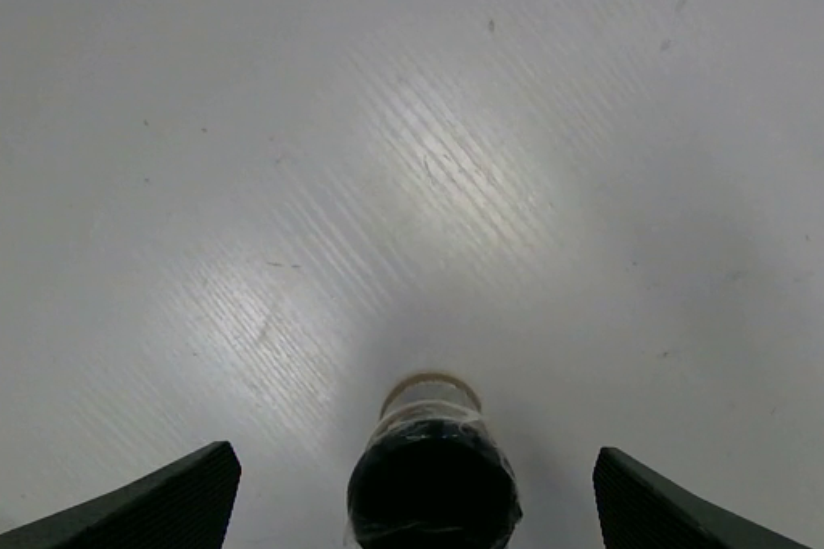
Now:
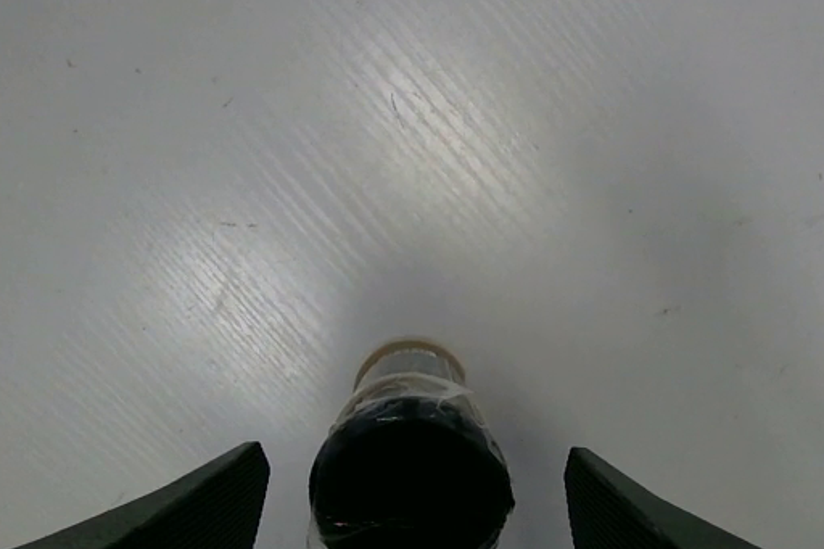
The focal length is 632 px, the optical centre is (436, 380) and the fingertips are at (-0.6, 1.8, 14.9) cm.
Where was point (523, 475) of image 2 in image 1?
[532, 498]
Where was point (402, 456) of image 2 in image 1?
[428, 468]
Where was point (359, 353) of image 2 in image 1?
[387, 383]
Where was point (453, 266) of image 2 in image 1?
[473, 308]
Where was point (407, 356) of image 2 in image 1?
[431, 387]
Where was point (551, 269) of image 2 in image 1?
[562, 313]
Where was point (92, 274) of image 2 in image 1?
[152, 304]
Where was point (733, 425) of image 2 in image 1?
[728, 460]
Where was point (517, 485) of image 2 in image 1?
[524, 502]
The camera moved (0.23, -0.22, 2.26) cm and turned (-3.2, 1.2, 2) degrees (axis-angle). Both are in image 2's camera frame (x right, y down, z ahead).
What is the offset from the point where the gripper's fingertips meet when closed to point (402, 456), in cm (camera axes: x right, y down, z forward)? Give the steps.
Same point in image 1: (428, 468)
Lens distortion: small
Without the rotation = (428, 468) rotated by (3.2, -1.2, -2) degrees = (417, 433)
Disparity in y = 433 - 456 = -23 px
Pixels from centre = 433 - 380 = 53 px
Depth = (focal length * move down - pixels from centre * move ahead) / disparity = (632 * (-0.22) - 53 * 2.26) / (-23) = (-139.04 - 119.78) / (-23) = -258.82 / (-23) = 11.3 cm
Right of the camera = (x - centre x) * depth / focal length = (402 - 436) * 11.3 / 632 = -0.6 cm
Down from the camera = (y - centre y) * depth / focal length = (456 - 380) * 11.3 / 632 = 1.4 cm
Offset = (right, down, depth) - fingertips = (-0.6, 1.4, 11.3) - (-0.6, 1.8, 14.9) = (0.0, -0.4, -3.6) cm
Between the fingers? no
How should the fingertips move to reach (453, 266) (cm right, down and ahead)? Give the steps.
Same point in image 1: (473, 308)
Lens distortion: small
Without the rotation = (473, 308) rotated by (3.2, -1.2, -2) degrees = (457, 271)
Disparity in y = 271 - 266 = 5 px, too small to triangulate
Depth by eye: about 21.4 cm
Right of the camera = (x - centre x) * depth / focal length = (453 - 436) * 21.4 / 632 = 0.6 cm
Down from the camera = (y - centre y) * depth / focal length = (266 - 380) * 21.4 / 632 = -3.9 cm
Offset = (right, down, depth) - fingertips = (0.6, -3.9, 21.4) - (-0.6, 1.8, 14.9) = (1.2, -5.7, 6.5) cm
Between the fingers? no
